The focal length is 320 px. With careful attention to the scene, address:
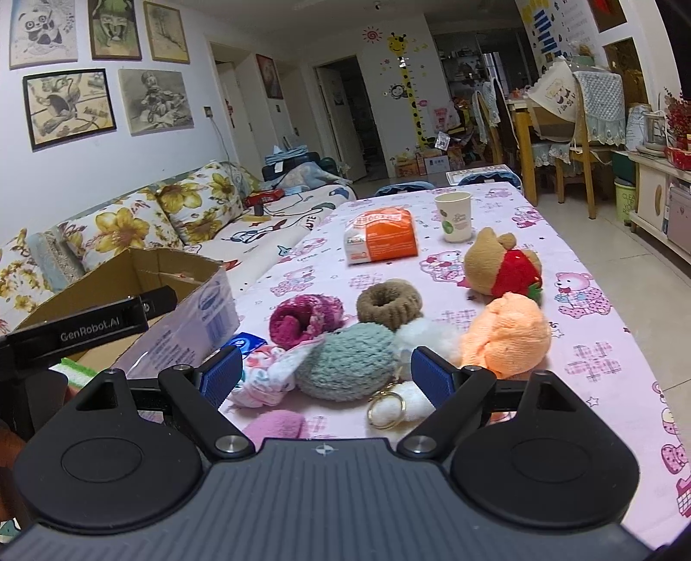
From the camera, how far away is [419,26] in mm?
3097

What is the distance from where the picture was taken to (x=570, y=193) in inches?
71.96

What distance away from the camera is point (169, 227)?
4.230 feet

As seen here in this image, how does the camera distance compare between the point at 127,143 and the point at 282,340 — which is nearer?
the point at 282,340

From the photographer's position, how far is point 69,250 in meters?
0.940

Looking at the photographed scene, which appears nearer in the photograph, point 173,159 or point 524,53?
point 173,159

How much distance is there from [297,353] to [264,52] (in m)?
3.590

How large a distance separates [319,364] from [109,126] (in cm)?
168.3

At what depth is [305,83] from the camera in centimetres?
365.6

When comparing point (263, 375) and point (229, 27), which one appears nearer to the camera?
point (263, 375)

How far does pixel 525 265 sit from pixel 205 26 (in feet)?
9.274

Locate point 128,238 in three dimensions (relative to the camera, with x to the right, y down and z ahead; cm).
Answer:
(-74.8, -12.8, 104.1)

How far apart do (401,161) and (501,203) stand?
3584 millimetres

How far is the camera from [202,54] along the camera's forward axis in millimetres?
1903

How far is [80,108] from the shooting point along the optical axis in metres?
1.046

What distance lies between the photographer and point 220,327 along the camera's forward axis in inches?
14.77

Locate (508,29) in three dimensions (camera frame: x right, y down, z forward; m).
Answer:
(2.619, -3.527, 3.054)

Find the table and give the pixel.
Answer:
[604, 345]
